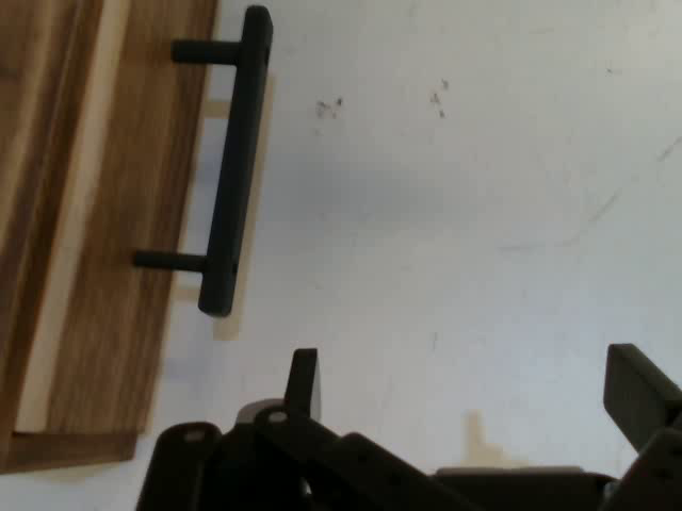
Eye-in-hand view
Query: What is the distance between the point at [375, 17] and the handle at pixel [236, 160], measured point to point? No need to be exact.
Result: about 6 inches
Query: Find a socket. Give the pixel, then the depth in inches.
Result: I can't tell, because I don't see any socket.
